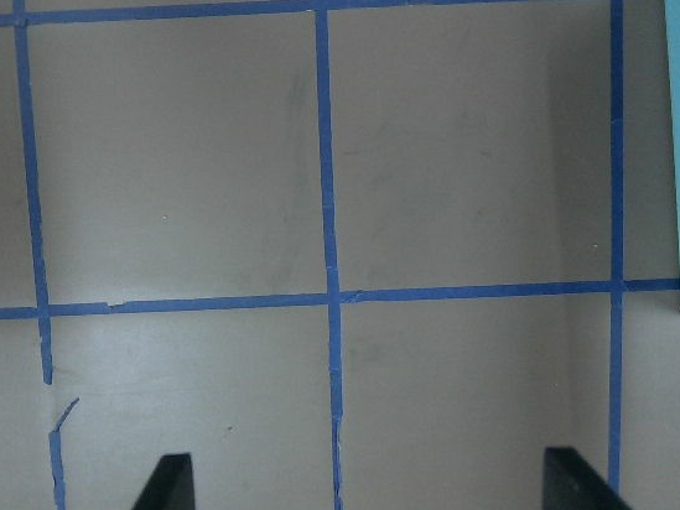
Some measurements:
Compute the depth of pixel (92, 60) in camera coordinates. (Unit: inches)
The depth is 18.0 inches.
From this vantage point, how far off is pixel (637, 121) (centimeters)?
47.5 centimeters from the camera.
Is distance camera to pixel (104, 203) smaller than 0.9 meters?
Yes
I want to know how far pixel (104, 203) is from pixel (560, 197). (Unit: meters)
Somewhere around 0.376 meters.
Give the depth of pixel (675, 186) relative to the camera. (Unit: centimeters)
Looks like 48.1 centimeters.
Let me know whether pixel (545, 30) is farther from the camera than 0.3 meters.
Yes
